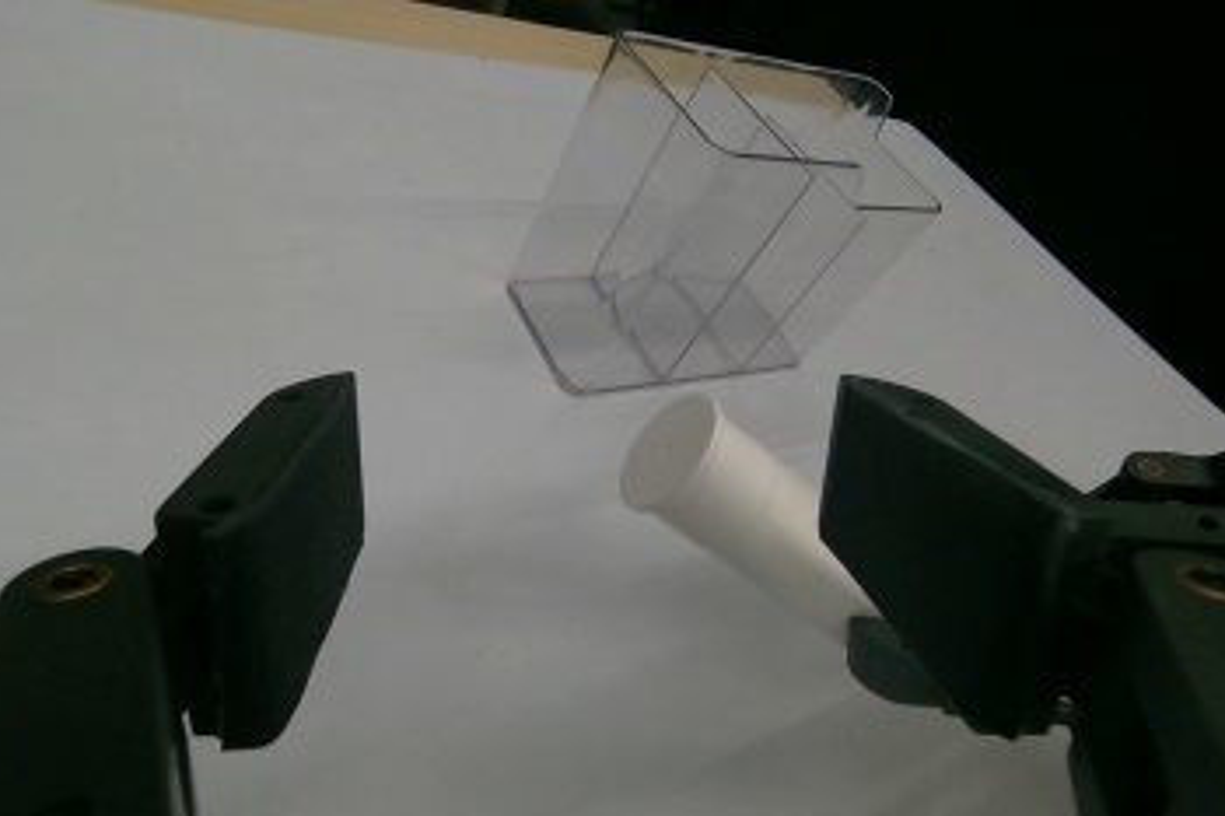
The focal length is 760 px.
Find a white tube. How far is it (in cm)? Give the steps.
Pixel: (733, 509)
Edges: (728, 564), (790, 470)
Span in pixels = √((790 − 728)² + (564 − 470)²) = 113 px
Physical span ≈ 2.2 cm
Depth = focal length × physical span ÷ span in pixels = 760 × 2.2 ÷ 113 = 14.8 cm
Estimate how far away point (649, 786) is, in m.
0.184
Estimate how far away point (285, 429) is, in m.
0.088
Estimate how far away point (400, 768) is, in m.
0.164
